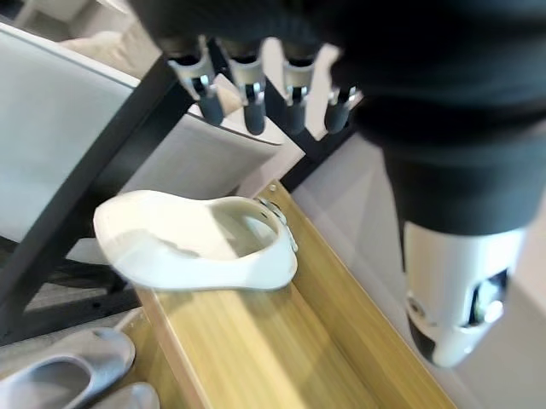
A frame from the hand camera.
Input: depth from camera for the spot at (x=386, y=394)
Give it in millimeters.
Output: 366 mm
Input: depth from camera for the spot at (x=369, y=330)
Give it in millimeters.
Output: 385 mm
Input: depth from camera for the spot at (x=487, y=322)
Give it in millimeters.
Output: 84 mm
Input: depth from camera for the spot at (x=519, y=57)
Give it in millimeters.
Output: 45 mm
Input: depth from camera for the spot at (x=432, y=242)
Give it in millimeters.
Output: 74 mm
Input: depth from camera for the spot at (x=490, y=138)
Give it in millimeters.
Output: 54 mm
